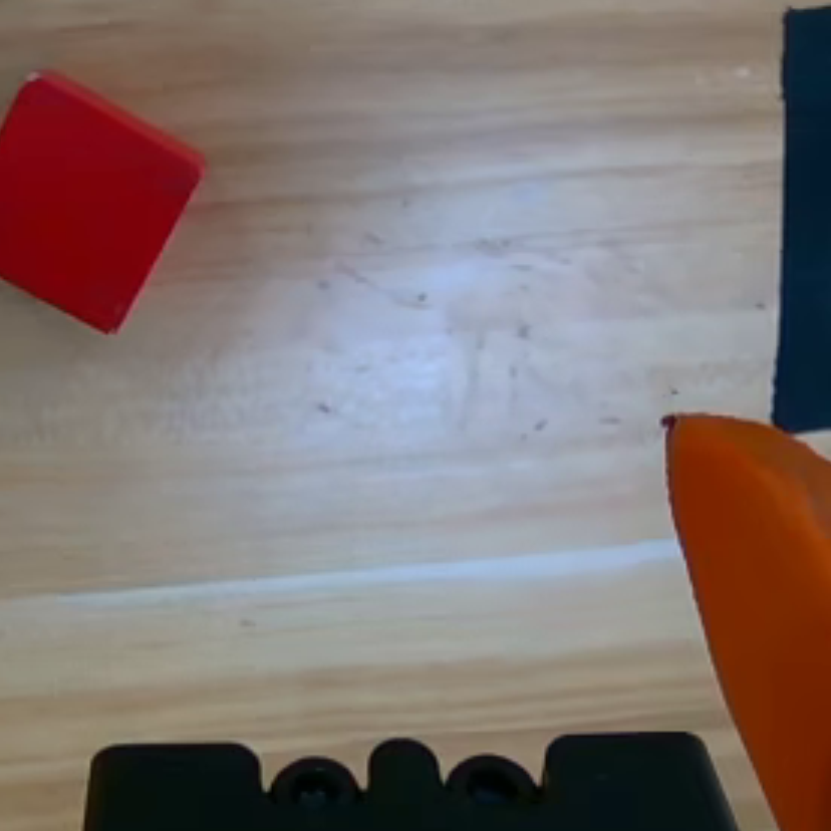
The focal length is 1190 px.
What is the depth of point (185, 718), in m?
0.317
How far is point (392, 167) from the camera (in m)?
0.280
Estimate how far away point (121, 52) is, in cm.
27.2
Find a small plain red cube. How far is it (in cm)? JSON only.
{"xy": [82, 191], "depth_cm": 24.1}
